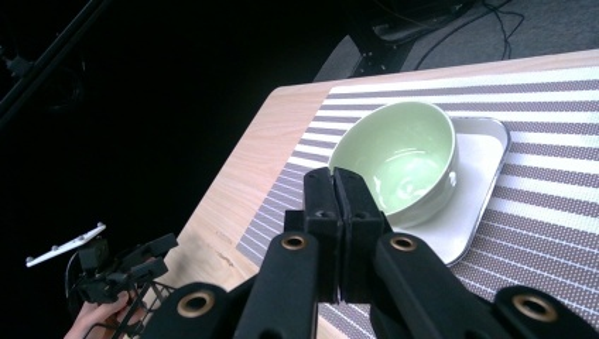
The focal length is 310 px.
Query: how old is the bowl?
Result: Can't tell the bowl's age from a photo.
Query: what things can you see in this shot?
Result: bowl, tray, striped mat, table, gripper, hand, cables
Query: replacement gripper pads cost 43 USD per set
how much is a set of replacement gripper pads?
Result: 43 USD
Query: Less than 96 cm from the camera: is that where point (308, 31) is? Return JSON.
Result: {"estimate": false}
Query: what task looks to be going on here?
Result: A gripper seems to be picking up or placing a green bowl on a white tray.
